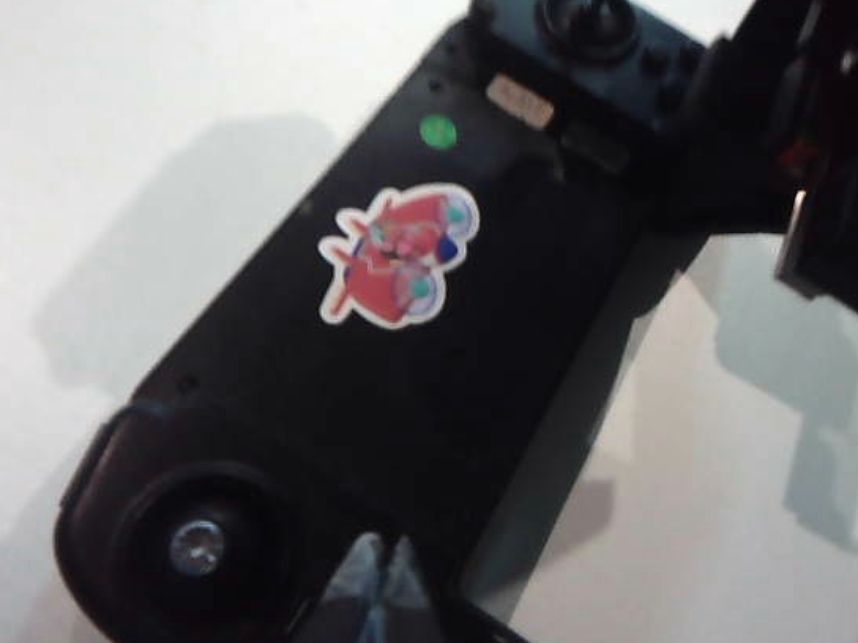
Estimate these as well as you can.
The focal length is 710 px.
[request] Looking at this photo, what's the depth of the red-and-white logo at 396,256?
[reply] It's 17.9 cm away.
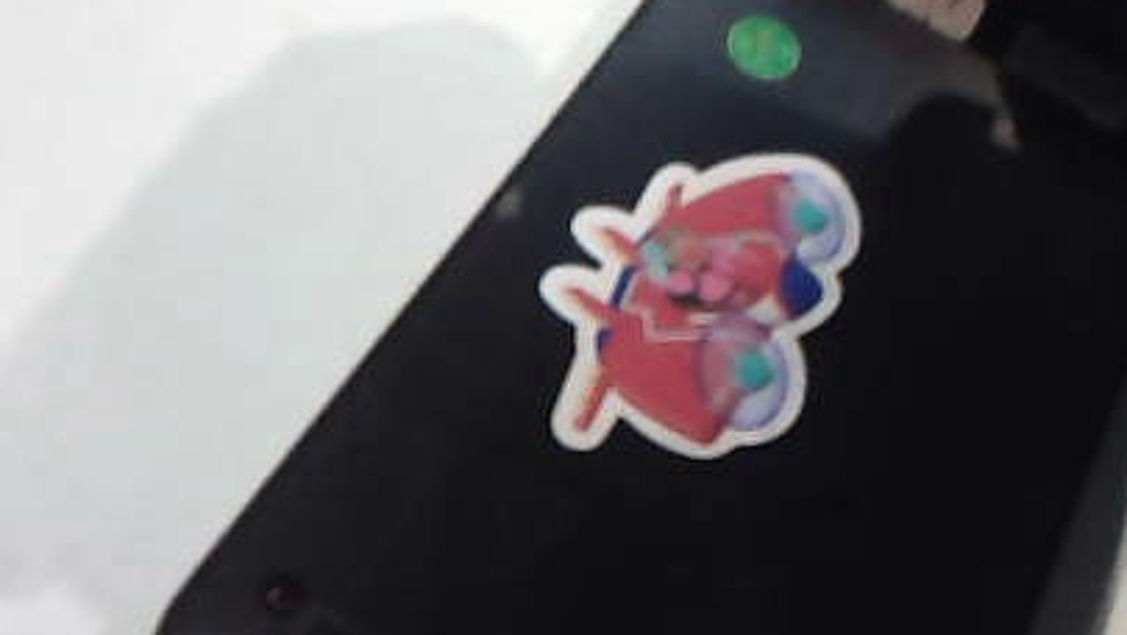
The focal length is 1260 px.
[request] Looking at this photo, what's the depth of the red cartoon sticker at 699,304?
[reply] It's 15.1 cm away.
